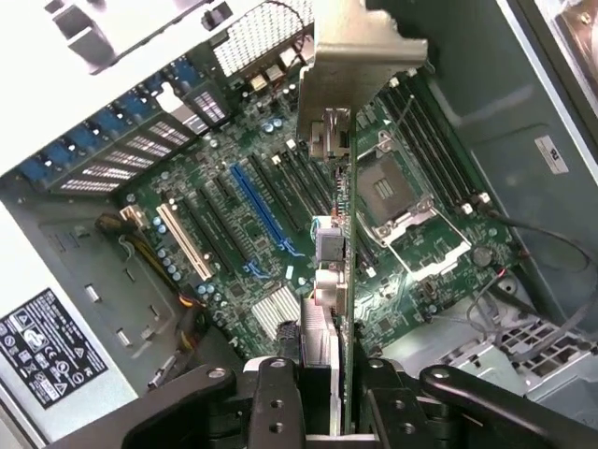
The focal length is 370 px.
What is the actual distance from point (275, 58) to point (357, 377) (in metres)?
0.314

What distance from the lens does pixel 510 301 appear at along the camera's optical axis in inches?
15.86

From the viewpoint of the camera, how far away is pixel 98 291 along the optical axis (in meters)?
0.266

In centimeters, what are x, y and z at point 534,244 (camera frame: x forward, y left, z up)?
(35.8, -23.3, -1.5)

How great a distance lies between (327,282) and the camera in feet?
0.446

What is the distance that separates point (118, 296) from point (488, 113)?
33.8 centimetres

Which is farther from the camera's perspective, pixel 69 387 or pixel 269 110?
pixel 269 110

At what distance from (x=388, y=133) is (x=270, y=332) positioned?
0.769 feet

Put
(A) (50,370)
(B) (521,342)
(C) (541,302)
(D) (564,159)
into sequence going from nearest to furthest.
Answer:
(A) (50,370)
(D) (564,159)
(B) (521,342)
(C) (541,302)

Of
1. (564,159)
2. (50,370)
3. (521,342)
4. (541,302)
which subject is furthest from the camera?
(541,302)

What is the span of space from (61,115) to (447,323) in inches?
15.29

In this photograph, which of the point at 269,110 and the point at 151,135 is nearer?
the point at 151,135

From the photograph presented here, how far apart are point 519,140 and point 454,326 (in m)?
0.203

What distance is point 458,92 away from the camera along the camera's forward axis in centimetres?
33.6

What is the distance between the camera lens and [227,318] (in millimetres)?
381

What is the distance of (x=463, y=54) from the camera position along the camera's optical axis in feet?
0.979

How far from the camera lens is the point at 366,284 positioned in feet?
1.250

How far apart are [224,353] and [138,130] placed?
0.205 metres

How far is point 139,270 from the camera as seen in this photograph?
1.119 feet

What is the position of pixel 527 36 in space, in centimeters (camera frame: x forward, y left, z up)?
(22.2, -14.0, 11.8)

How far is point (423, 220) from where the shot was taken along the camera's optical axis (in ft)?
1.202

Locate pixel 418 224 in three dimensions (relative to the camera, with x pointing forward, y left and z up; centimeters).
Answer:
(37.1, -12.1, 0.4)
